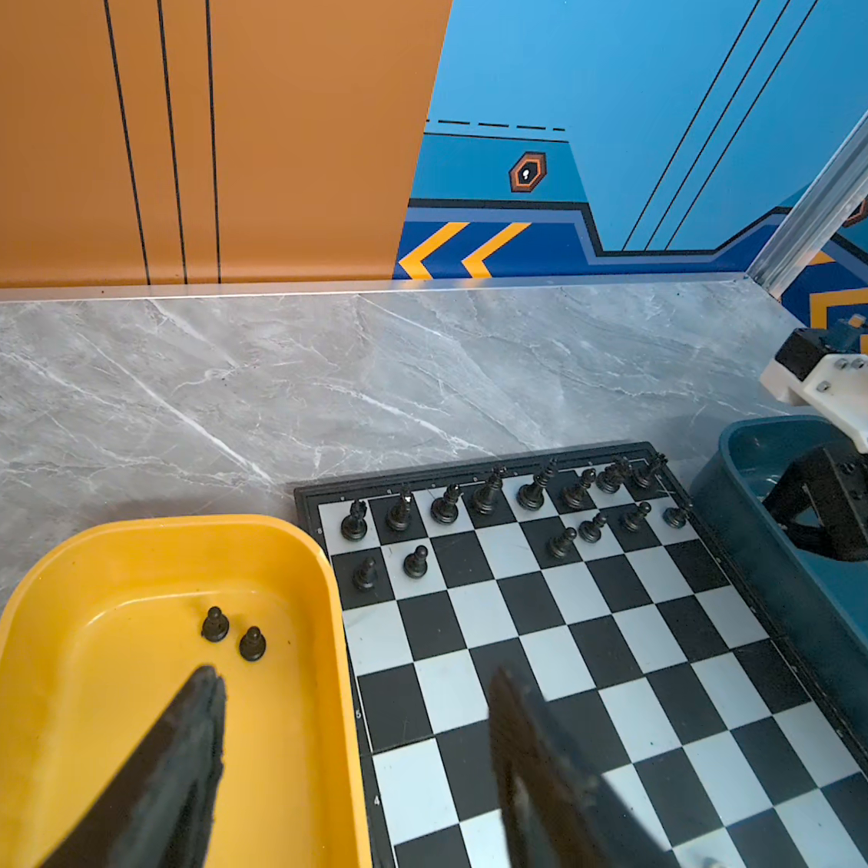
[request] Rotate the picture 90 degrees clockwise: which edge, bottom or top, is the board located at column 731, row 763 now closer to?
(A) bottom (B) top
[reply] A
[request] If a spotlight crossed the photo starting at the right edge, would it light the yellow tray located at column 96, row 648 after or before lighting the centre?
(A) before (B) after
[reply] B
